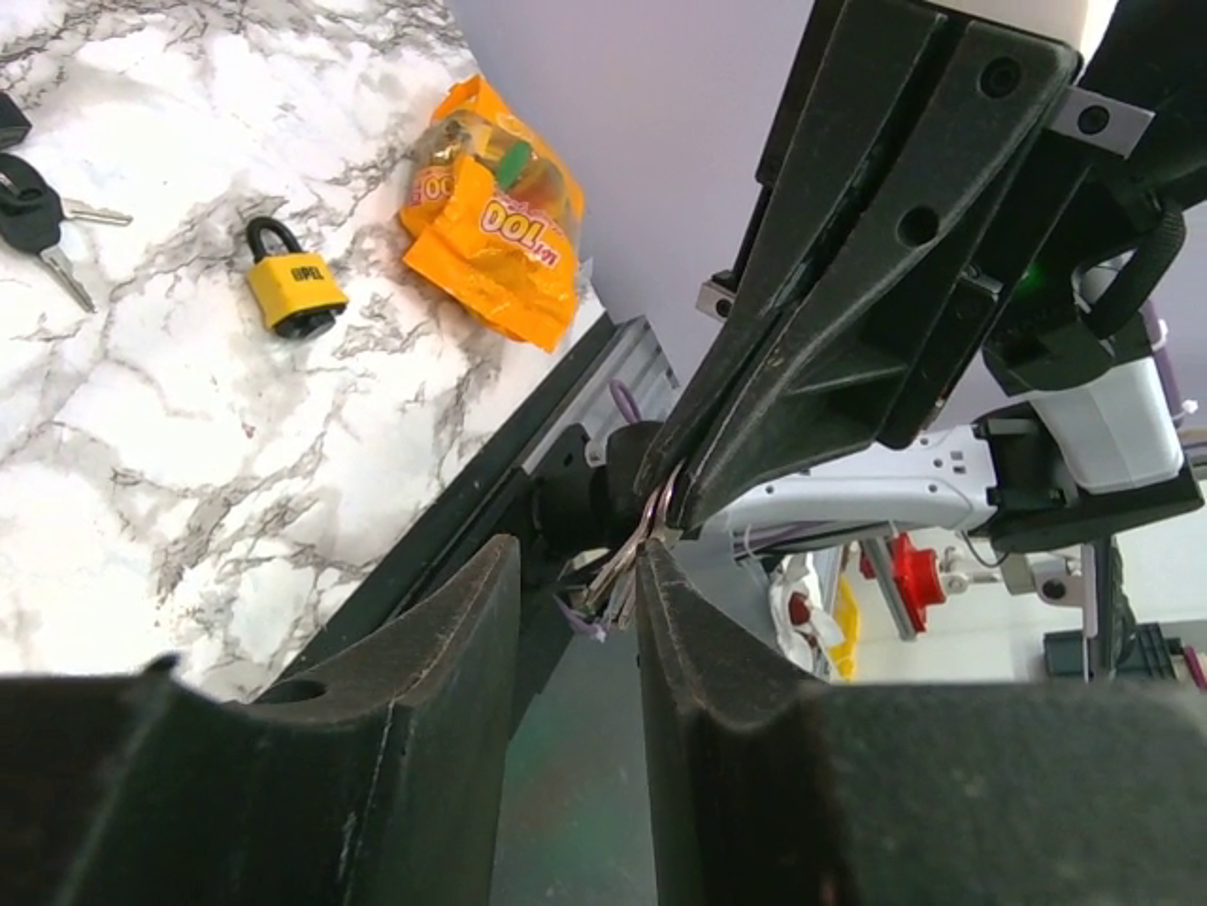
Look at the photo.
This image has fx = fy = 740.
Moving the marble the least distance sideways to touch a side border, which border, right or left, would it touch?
left
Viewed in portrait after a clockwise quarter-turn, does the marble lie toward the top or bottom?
top
